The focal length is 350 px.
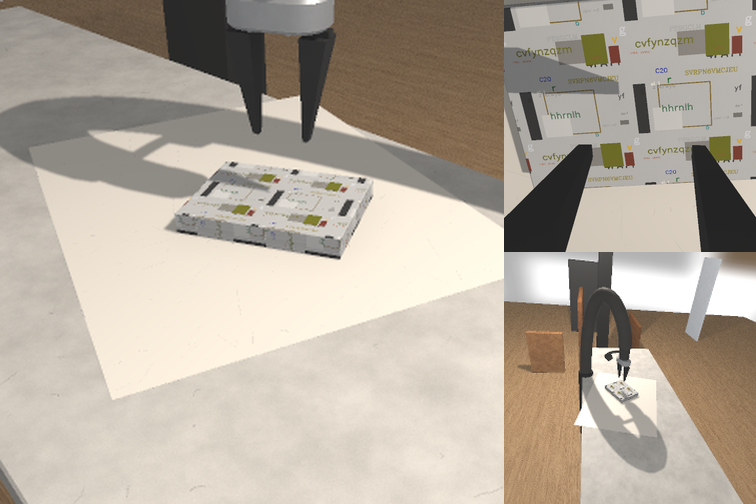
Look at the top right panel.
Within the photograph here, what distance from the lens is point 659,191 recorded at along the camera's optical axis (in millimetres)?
265

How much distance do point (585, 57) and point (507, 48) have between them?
4.5 centimetres

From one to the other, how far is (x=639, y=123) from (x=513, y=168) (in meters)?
0.109

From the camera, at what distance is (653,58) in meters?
0.200

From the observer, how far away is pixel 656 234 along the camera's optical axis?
0.283m

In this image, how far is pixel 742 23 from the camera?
18.6 cm

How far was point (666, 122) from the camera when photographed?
0.217 metres

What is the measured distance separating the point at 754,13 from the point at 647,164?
112mm

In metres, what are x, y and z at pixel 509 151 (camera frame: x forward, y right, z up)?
(0.264, -0.086, -0.018)

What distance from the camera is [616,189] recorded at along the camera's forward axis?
26.9cm

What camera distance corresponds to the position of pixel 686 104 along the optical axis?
21.0 centimetres

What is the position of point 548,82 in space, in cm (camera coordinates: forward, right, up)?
(21.4, -4.8, 2.6)

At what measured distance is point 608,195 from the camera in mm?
272

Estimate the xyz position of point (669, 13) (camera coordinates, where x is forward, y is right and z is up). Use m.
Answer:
(0.189, 0.021, 0.061)

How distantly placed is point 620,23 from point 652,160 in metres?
0.088

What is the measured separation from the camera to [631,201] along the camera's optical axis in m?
0.272
